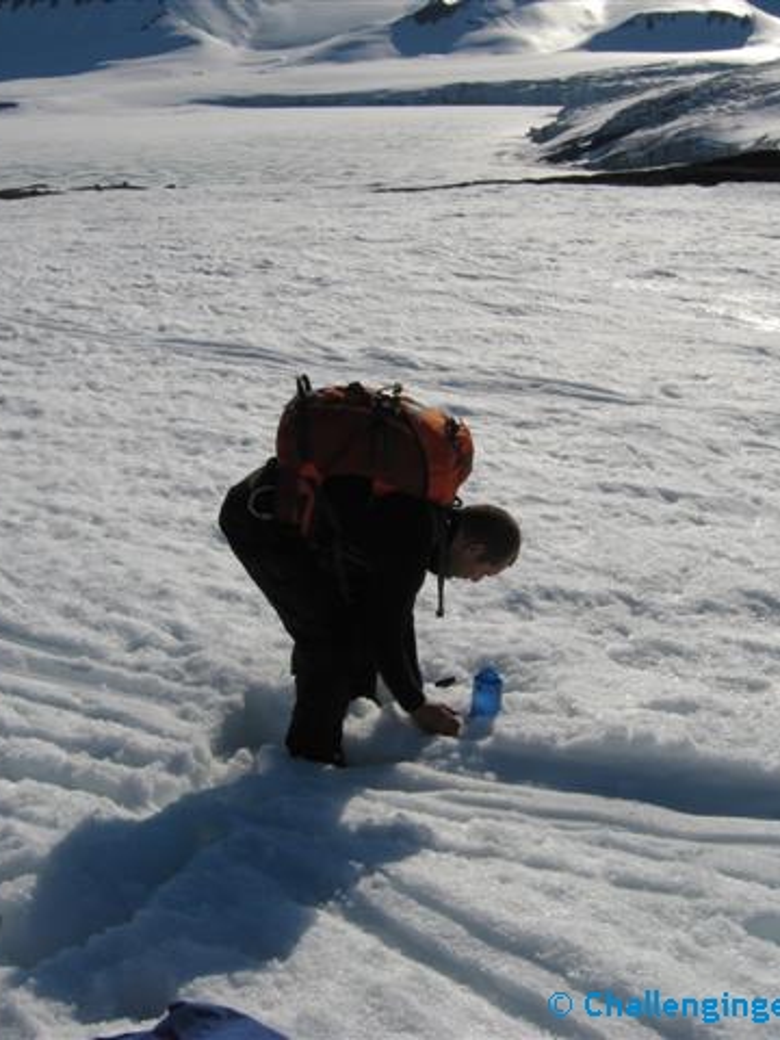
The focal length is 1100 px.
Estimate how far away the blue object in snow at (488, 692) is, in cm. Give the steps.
Edge pixels: (489, 665), (484, 719)
True size ~ 17.0 cm
Size in the image = sqrt((489 - 484)**2 + (719 - 665)**2) = 54 px
Distance = focal length * true size / size in the image = 1100 * 17.0 / 54 = 346.3 cm
